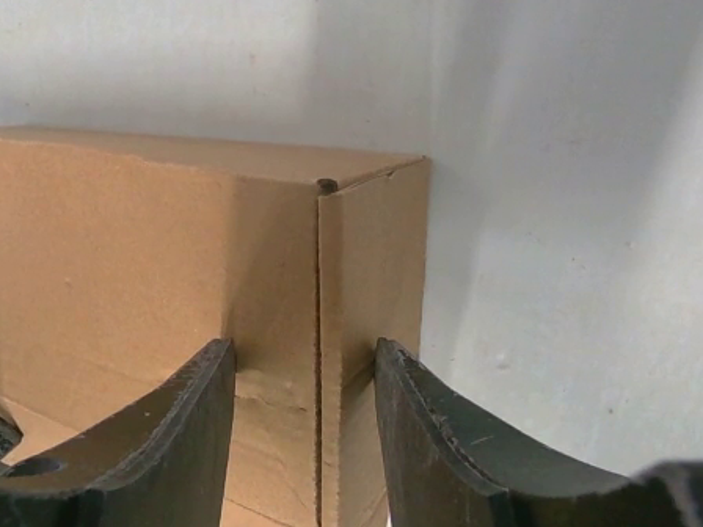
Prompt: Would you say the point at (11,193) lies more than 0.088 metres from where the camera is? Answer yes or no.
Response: yes

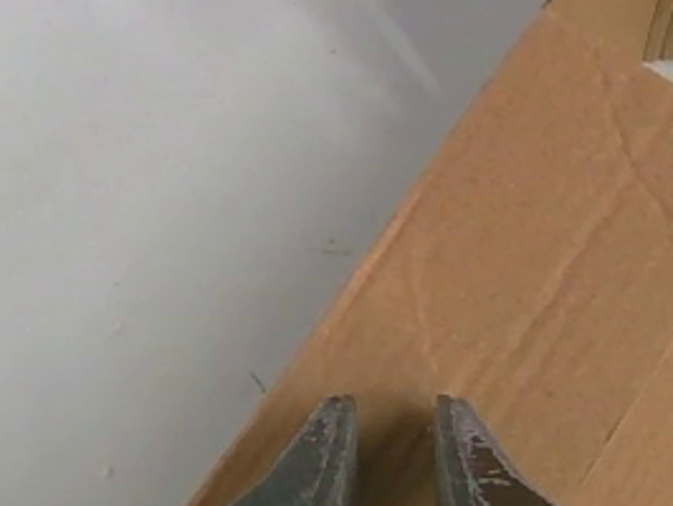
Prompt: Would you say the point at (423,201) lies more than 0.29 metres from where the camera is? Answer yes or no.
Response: no

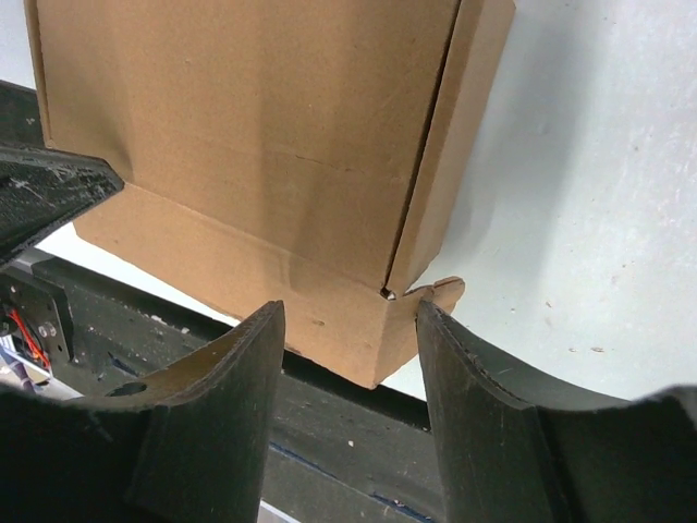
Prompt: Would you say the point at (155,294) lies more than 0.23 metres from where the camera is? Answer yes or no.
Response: yes

